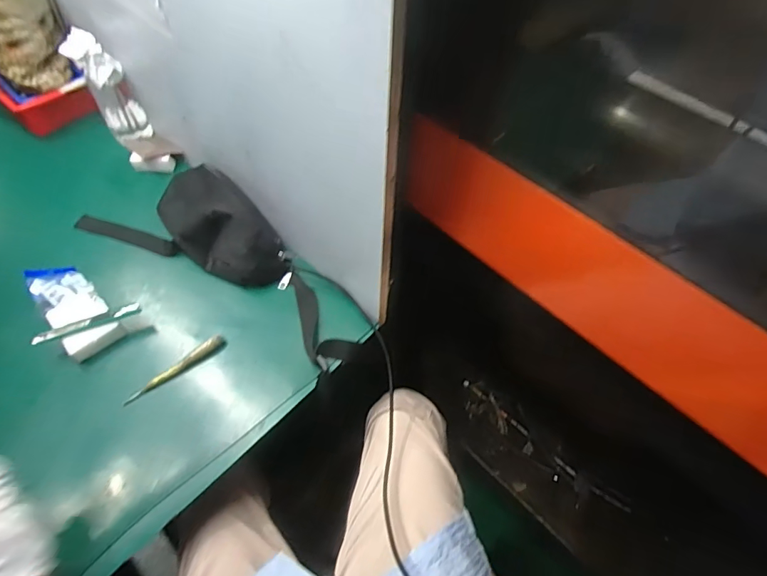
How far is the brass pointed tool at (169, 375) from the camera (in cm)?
65.1
